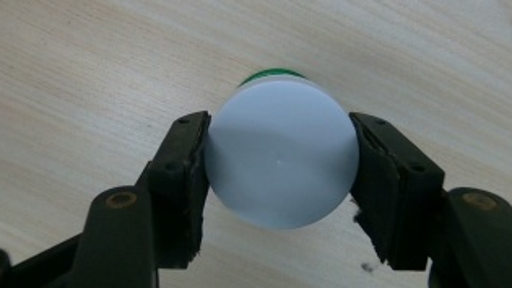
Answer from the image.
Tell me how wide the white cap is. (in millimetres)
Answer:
Close to 39 mm.
